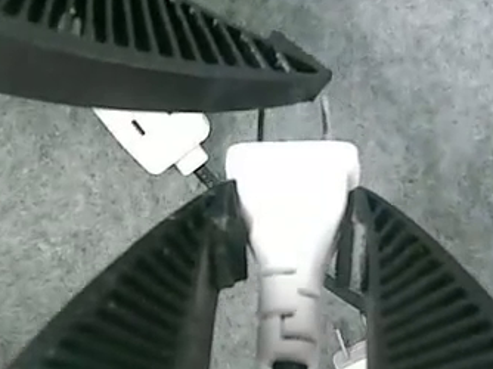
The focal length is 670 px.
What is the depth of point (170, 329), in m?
0.095
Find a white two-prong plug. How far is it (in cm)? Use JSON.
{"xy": [290, 226], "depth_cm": 12.6}
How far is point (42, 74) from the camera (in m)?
0.100
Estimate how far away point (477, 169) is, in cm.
30.8
